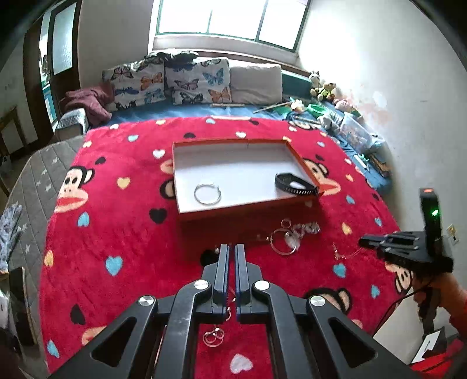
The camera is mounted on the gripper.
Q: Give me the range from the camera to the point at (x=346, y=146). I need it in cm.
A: 134
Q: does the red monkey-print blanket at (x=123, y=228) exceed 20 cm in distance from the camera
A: Yes.
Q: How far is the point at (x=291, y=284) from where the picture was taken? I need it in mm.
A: 256
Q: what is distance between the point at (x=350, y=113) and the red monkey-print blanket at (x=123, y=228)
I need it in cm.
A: 201
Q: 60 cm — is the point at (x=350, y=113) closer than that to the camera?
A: No.
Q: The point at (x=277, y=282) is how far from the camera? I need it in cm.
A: 26
